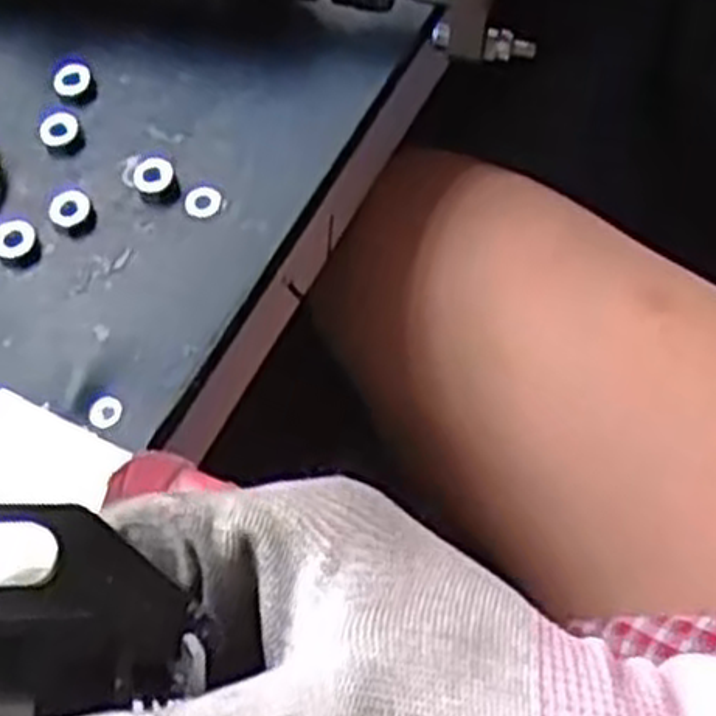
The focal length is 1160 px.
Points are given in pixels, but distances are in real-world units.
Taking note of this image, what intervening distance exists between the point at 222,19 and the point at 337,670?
0.295m

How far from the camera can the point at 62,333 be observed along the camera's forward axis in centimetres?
36.9

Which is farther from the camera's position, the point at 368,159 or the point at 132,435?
the point at 368,159

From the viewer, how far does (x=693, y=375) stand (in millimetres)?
414

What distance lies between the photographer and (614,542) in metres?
0.417

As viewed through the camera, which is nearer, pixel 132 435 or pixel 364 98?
pixel 132 435

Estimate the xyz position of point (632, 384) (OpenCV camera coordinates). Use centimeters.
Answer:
(9.5, 0.9, 40.9)

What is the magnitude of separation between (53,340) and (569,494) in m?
0.188

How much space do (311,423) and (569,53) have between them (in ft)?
1.264

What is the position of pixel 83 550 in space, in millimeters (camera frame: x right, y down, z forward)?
(-47, 33, 196)

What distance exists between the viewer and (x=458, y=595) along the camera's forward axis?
207mm

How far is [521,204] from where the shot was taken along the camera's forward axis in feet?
1.478

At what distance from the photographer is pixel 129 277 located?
0.378m

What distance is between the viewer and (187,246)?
1.258 ft

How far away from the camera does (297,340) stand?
1.731ft

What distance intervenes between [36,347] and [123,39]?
0.136 metres

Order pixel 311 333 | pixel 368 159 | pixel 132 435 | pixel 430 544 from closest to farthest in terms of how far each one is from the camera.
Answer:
pixel 430 544, pixel 132 435, pixel 368 159, pixel 311 333

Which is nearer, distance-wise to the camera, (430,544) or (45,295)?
(430,544)

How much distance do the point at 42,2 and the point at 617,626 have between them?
31.5 cm

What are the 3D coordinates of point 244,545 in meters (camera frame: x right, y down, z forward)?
(-0.020, 0.034, 0.210)

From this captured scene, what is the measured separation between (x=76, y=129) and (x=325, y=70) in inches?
3.65

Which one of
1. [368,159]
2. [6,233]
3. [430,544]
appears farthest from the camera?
[368,159]

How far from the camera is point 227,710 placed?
18.5 cm
